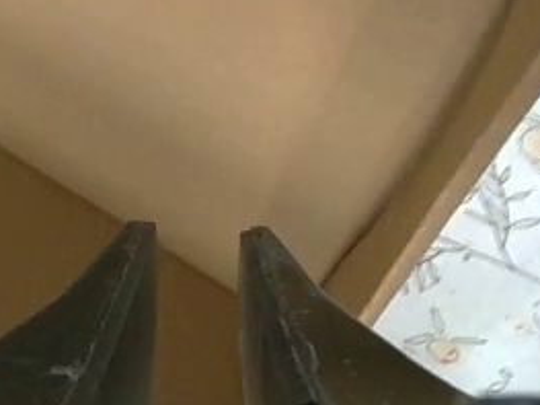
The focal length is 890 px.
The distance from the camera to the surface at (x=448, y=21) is 21.5 cm.
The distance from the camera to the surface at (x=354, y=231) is 25.9 cm.
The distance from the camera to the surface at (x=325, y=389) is 7.8 cm.
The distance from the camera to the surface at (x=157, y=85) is 25.8 cm.
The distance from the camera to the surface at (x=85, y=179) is 29.0 cm.
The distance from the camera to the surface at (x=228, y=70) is 24.5 cm.
